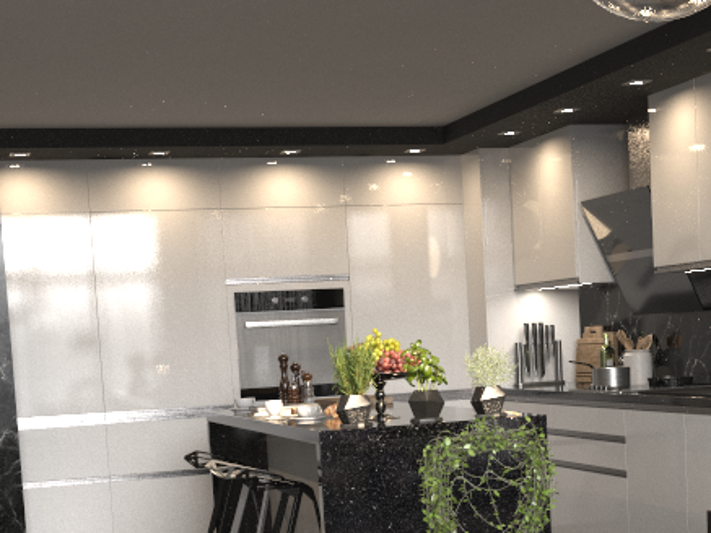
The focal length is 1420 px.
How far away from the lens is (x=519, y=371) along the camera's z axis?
27.5ft

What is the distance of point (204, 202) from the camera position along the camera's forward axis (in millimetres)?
8284

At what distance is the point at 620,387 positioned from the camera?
286 inches

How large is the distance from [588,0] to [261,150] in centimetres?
312

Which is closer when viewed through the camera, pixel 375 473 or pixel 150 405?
pixel 375 473

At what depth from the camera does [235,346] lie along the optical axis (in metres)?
8.28

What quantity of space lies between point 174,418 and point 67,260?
1059 mm

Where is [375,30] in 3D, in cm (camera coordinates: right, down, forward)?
(8, -89, 564)

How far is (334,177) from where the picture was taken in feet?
27.9

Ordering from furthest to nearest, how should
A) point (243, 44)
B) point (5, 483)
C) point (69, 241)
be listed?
point (69, 241)
point (5, 483)
point (243, 44)

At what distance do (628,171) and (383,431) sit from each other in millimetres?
3105

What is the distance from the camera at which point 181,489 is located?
8135mm

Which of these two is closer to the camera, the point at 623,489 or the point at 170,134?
the point at 623,489

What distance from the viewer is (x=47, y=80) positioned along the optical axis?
20.8 feet

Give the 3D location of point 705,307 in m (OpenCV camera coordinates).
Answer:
(1.74, 0.21, 7.10)

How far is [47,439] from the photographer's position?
795cm

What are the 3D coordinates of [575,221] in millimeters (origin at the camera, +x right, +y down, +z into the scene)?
(1169, -230, 7662)

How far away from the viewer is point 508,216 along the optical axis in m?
8.49

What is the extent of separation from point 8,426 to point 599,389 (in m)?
3.11

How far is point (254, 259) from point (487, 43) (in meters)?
2.76

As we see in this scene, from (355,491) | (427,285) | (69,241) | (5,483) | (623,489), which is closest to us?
(355,491)

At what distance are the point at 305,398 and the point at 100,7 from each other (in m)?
2.58
